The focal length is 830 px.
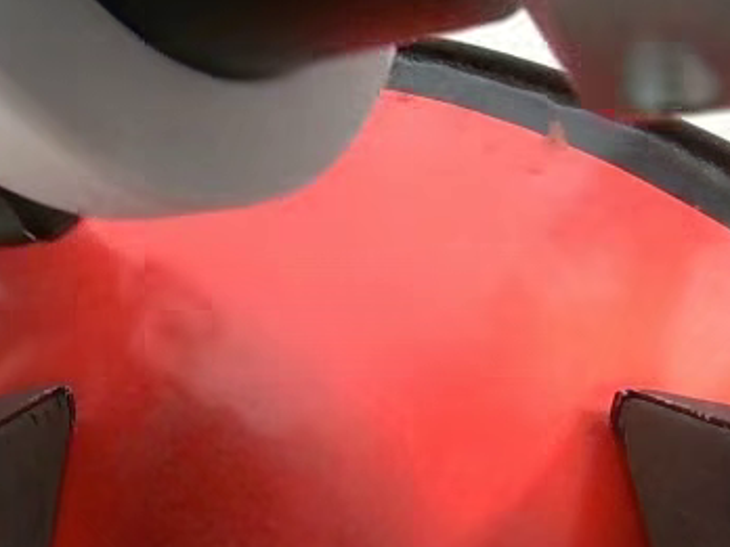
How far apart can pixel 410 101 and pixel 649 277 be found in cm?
4.9

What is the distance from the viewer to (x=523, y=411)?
11.1 centimetres

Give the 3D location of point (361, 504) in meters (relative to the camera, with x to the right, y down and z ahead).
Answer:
(0.000, 0.029, 0.101)

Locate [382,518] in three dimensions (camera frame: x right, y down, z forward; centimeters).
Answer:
(0.2, 3.0, 10.0)

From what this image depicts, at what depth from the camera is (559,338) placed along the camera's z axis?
0.120 m

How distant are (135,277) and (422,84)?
0.062 metres

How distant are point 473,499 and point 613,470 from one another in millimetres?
19

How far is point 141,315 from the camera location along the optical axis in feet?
0.373

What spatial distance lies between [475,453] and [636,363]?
29mm

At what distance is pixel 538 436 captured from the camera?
10.9 centimetres

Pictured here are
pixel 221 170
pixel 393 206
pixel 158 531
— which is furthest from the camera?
pixel 393 206

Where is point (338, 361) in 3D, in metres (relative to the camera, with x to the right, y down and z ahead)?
(-0.004, 0.012, 0.113)

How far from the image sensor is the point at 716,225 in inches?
5.36

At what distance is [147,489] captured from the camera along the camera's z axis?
0.100 m

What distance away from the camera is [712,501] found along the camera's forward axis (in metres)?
0.085

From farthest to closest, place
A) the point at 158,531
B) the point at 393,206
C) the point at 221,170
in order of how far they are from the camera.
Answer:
the point at 393,206, the point at 158,531, the point at 221,170

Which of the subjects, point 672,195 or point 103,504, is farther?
point 672,195

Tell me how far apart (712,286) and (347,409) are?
2.35 inches

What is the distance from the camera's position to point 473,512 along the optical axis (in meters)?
0.102

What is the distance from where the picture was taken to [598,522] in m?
0.103

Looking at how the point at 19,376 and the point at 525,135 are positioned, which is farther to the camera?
the point at 525,135

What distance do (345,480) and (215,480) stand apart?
0.016 m

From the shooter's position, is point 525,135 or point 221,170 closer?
point 221,170
